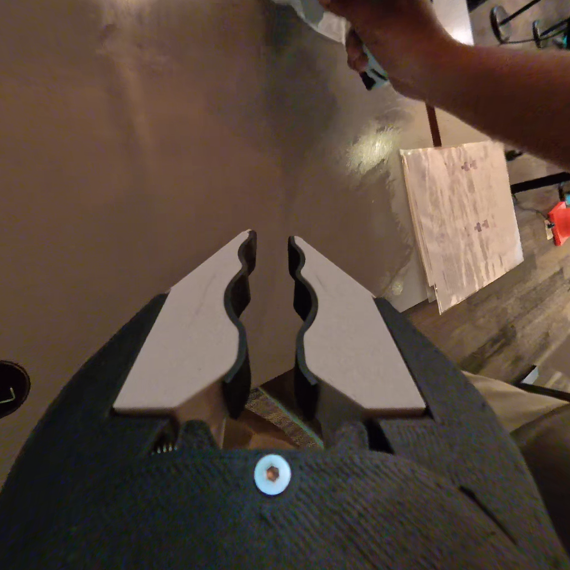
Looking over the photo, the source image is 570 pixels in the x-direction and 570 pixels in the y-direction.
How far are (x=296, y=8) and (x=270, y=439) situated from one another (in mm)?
520

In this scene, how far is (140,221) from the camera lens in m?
0.225

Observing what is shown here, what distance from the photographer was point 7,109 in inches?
7.15

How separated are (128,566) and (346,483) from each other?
0.033 meters

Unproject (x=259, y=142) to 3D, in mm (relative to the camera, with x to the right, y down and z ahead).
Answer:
(-24, -137, 279)

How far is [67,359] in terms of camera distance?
20.2 centimetres

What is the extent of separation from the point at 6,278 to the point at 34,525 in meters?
0.195

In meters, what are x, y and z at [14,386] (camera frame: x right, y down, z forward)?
(-0.168, 0.062, 0.188)

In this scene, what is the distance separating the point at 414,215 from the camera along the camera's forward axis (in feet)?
1.315

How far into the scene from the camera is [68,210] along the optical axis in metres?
0.200

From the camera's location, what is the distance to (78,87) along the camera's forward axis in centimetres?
20.2

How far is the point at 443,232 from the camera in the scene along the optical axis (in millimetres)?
436

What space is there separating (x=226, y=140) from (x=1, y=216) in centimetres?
17.1

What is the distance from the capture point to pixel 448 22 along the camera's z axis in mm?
455

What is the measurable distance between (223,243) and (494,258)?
47.2 centimetres

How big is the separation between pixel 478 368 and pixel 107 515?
2.152 meters

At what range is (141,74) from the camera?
0.223m

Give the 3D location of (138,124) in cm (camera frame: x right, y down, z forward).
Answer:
(-11.3, -12.4, 22.3)
